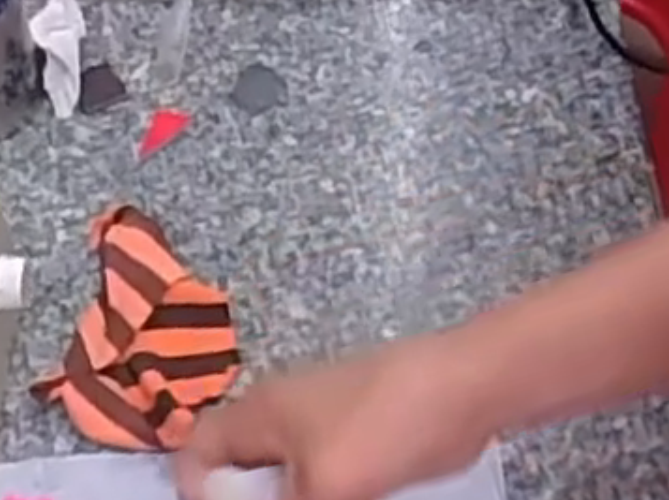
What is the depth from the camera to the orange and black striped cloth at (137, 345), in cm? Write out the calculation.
Edge pixels: (91, 234), (241, 370)
True size parallel to the image plane: about 10.5 cm
Apparent size = sqrt((241 - 91)^2 + (370 - 234)^2) = 202 px
Focal length: about 1200 px
Depth = focal length * true size / apparent size = 1200 * 10.5 / 202 = 62.4 cm
